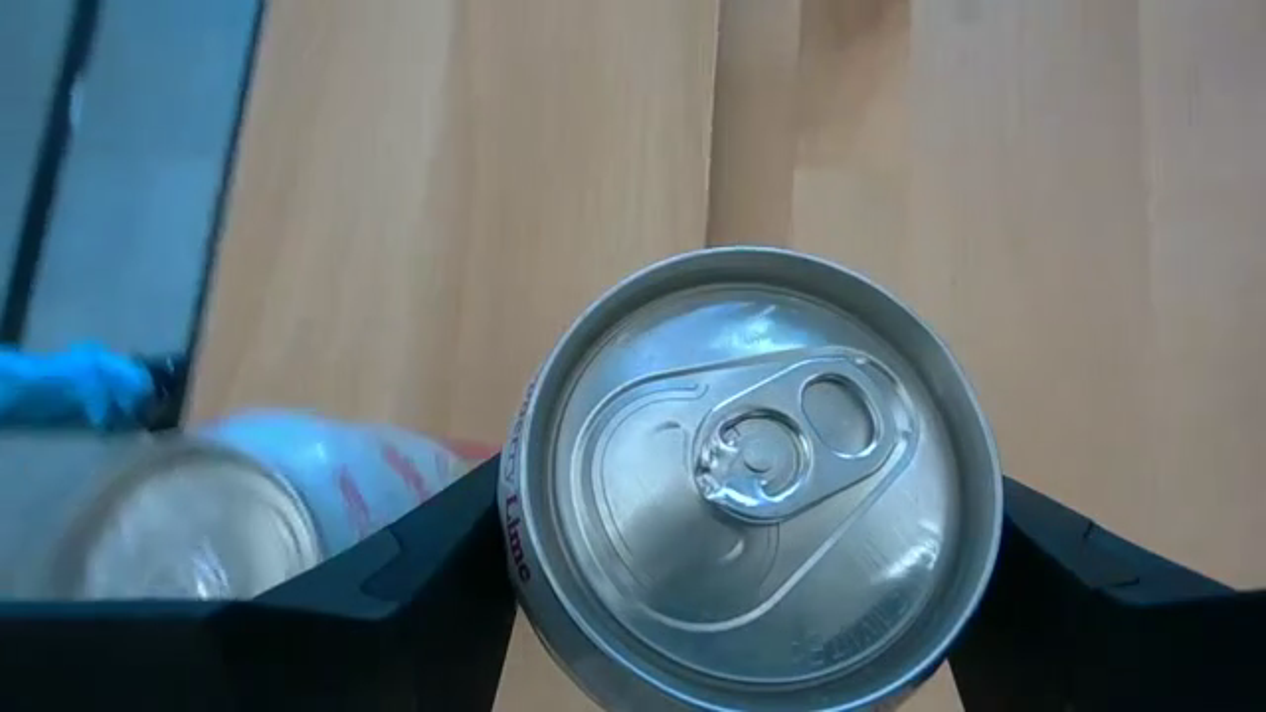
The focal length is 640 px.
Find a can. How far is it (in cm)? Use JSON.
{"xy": [748, 497], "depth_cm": 7.9}
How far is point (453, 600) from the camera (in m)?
0.070
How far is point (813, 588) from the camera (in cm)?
7.7
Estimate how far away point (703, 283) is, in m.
0.092
